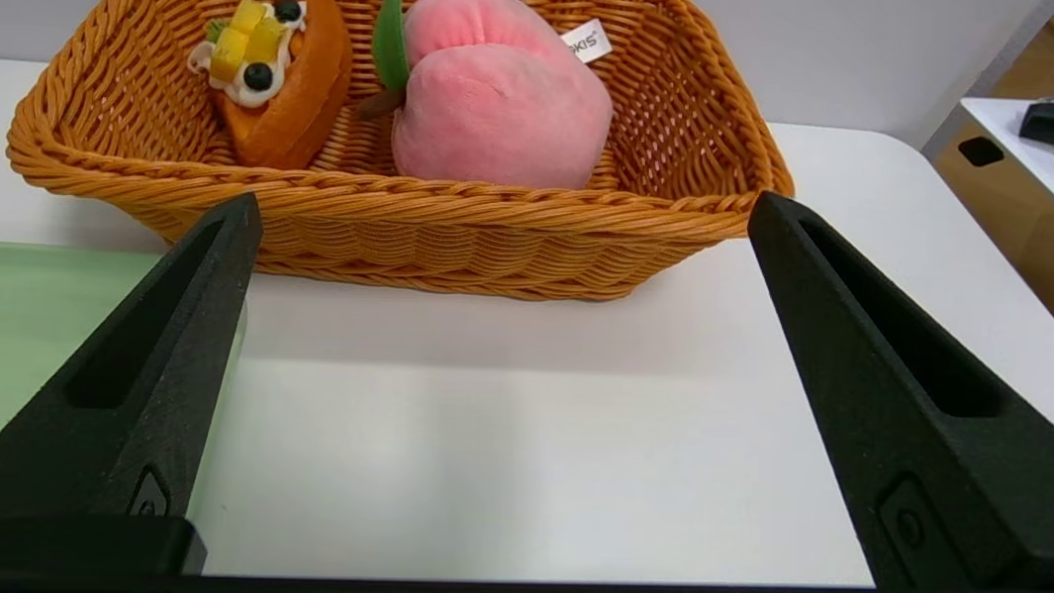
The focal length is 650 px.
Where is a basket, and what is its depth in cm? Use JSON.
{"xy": [119, 139], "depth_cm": 27.6}
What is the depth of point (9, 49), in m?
0.400
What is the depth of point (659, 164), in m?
0.325
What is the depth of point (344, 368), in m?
0.276
